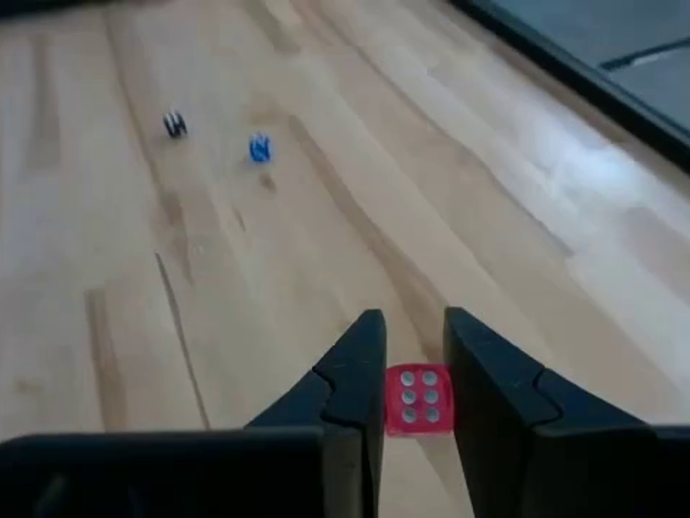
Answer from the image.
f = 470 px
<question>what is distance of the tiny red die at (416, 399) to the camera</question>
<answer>97 millimetres</answer>
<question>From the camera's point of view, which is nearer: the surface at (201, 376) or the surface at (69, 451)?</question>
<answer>The surface at (69, 451)</answer>
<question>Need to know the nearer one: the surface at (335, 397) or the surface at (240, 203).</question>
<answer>The surface at (335, 397)</answer>
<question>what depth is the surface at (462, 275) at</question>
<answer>278 millimetres</answer>
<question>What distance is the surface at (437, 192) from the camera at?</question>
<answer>325 millimetres</answer>
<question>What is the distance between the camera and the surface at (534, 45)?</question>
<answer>425 millimetres</answer>
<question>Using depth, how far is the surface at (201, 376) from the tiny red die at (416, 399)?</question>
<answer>176 millimetres</answer>
